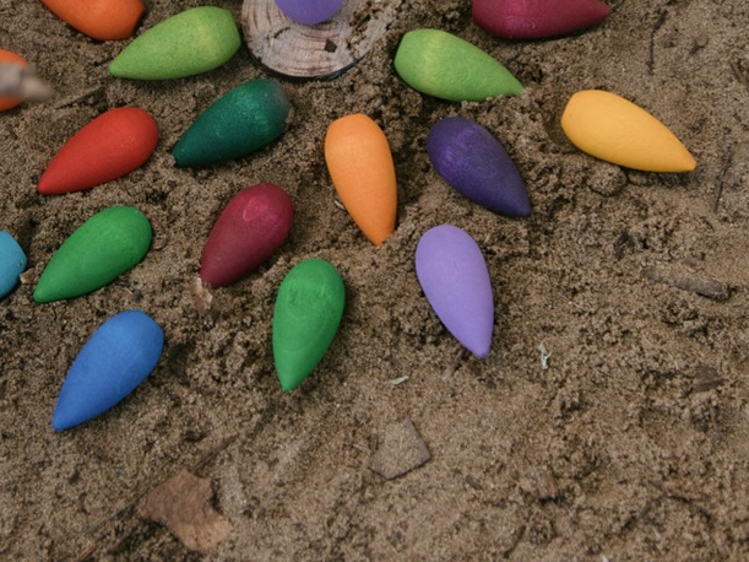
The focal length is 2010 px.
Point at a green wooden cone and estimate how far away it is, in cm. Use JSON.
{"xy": [305, 318], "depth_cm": 59.1}
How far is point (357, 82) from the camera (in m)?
0.651
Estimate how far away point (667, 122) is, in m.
0.634
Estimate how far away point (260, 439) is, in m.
0.592
